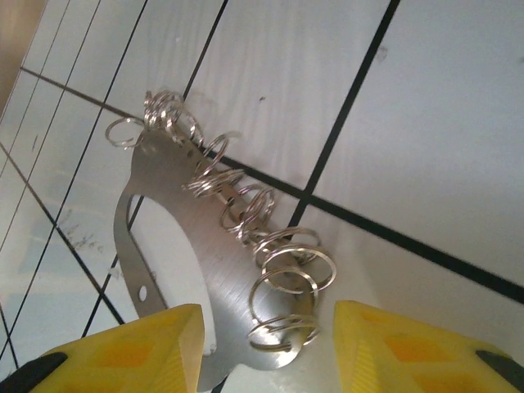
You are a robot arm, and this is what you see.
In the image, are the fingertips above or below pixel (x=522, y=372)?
above
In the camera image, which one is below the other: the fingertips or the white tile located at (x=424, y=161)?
the fingertips
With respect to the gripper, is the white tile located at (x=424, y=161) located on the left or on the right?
right
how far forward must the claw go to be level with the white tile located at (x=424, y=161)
23 millimeters
